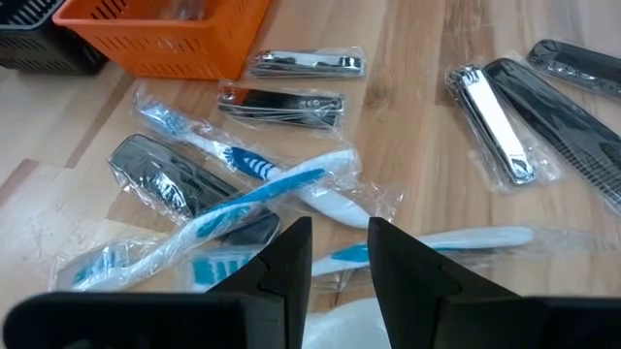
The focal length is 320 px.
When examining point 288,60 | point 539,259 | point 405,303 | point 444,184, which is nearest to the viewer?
point 405,303

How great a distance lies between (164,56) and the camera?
21.0 cm

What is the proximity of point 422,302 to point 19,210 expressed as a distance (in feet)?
0.787

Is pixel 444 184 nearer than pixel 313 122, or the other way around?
pixel 444 184

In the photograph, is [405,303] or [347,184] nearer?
[405,303]

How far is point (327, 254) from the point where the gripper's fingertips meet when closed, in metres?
0.048

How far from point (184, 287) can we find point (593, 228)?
196mm

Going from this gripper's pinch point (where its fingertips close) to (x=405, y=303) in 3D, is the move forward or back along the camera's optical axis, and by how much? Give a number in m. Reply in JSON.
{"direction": "back", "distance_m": 0.036}

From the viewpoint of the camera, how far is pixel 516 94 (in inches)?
7.33

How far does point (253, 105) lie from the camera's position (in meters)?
0.203

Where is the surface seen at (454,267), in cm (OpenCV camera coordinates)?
(3.2, 2.0, 6.9)

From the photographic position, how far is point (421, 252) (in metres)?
0.076

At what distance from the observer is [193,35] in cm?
18.4

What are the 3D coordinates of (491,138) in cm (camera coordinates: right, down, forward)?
(10.1, -2.1, 17.4)

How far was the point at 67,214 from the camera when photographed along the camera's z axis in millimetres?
187

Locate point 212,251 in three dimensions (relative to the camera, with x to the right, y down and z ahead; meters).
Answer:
(-0.049, 0.038, 0.158)

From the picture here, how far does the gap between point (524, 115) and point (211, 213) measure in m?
0.182

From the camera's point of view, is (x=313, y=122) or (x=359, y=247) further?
(x=313, y=122)

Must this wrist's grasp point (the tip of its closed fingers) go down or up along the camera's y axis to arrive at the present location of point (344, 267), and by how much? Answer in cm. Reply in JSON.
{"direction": "down", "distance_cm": 2.3}

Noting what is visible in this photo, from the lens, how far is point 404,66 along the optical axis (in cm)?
21.1

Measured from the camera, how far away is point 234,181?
180 mm

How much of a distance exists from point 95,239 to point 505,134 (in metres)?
0.236

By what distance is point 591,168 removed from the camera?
0.158 m

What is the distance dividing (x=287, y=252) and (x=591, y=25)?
26.0cm

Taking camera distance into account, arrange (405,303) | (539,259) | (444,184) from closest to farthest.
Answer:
1. (405,303)
2. (539,259)
3. (444,184)

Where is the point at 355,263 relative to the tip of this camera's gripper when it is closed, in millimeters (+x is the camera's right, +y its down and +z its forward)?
(10, 22, 35)

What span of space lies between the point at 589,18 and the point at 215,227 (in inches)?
10.81
